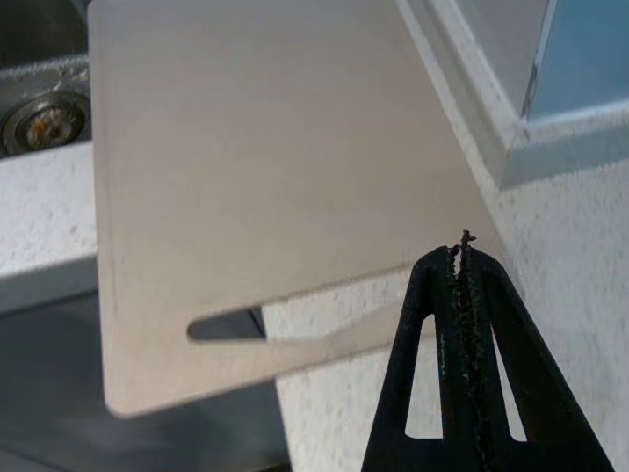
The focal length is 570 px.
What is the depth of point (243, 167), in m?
0.39
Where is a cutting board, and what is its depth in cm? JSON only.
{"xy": [285, 182], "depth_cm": 38.2}
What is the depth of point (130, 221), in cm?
36.7
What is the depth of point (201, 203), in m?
0.37
